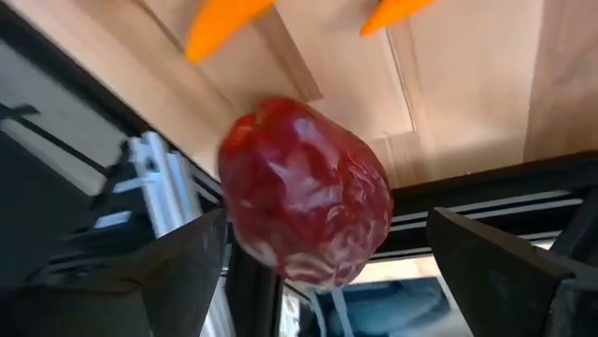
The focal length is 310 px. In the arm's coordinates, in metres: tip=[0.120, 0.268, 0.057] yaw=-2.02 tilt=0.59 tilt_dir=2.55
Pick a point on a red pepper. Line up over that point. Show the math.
Red pepper: at (308, 199)
Going straight down, the gripper lands at: (335, 210)
Error right in the image ≈ -0.010 m
Error up in the image ≈ 0.004 m
Image right, in the arm's axes = (cos(yaw), sin(yaw)) = (cos(-2.02), sin(-2.02)) = (-0.434, -0.901)
Image up, in the arm's axes = (-sin(yaw), cos(yaw)) = (0.901, -0.434)
Move = error right · image right + error up · image up = -0.010 · (-0.434, -0.901) + 0.004 · (0.901, -0.434) = (0.008, 0.007) m
Target = tip + move = (0.120, 0.268) + (0.008, 0.007) = (0.128, 0.275) m
Distance to move = √(0.008² + 0.007²) = 0.011 m
Lined up before moving (within 0.02 m)? 0.011 < 0.02, so yes
